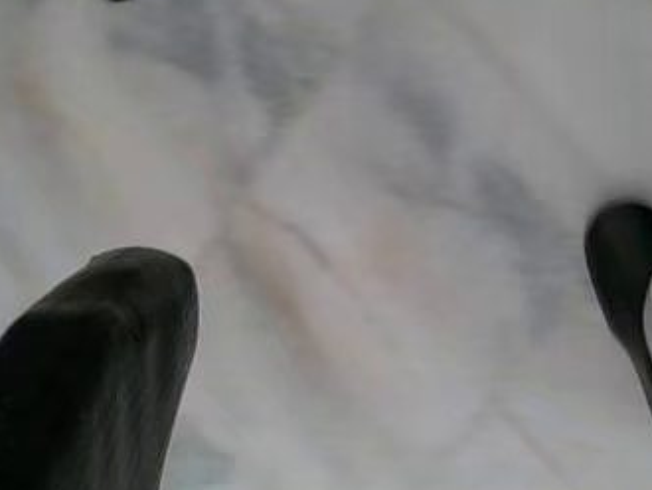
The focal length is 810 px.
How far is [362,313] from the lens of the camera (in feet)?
2.23

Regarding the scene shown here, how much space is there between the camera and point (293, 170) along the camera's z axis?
684 mm

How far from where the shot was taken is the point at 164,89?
28.18 inches

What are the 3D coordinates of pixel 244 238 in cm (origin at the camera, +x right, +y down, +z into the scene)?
(-7.0, -0.6, 70.7)

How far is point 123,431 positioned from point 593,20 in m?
0.60

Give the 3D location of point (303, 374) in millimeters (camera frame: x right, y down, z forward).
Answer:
(-18, 112, 706)

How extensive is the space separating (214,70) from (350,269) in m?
0.21

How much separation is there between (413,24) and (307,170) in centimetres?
14.9

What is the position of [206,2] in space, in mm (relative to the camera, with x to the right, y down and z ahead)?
(-101, -206, 692)

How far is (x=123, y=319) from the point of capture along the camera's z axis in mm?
78

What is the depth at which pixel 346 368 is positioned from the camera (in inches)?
27.24

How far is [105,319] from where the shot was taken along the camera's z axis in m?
0.08

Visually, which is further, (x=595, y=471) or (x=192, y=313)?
(x=595, y=471)

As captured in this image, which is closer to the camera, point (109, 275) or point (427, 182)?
point (109, 275)

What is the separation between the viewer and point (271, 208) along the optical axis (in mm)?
695

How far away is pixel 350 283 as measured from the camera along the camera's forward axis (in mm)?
681

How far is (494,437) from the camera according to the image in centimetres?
66.8

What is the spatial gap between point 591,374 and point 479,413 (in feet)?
0.33

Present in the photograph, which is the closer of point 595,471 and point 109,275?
point 109,275

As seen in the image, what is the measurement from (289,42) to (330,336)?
25.1cm

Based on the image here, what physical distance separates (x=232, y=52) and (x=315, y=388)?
0.30 meters
